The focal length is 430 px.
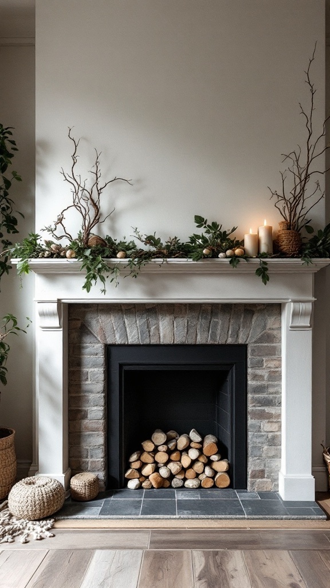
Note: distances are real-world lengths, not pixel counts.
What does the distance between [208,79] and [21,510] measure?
2.61 m

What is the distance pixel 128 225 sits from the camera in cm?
254

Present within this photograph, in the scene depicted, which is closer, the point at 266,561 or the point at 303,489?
the point at 266,561

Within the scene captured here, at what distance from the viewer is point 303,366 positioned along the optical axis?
98.5 inches

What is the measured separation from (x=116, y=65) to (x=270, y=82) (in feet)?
3.03

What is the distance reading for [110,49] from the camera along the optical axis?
100.0 inches

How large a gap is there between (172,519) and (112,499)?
15.6 inches

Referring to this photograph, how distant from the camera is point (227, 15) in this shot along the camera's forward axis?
253 cm

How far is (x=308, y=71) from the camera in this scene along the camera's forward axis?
2.51m

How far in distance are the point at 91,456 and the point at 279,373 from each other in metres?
1.24

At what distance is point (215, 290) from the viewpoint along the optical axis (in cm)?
246

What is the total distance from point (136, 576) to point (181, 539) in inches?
13.5

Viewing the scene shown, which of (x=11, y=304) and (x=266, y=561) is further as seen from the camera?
(x=11, y=304)

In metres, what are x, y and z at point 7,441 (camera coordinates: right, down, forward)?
(-0.92, 0.86, 2.50)

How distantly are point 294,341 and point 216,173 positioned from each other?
1092 millimetres

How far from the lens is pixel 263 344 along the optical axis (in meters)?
2.56

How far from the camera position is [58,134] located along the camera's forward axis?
256 cm

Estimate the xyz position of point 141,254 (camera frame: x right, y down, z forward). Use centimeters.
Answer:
(-13, -22, 236)

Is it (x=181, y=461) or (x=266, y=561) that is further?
(x=181, y=461)

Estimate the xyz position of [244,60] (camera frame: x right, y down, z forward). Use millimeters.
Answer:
(473, -1379, 2531)

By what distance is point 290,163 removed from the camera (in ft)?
8.34
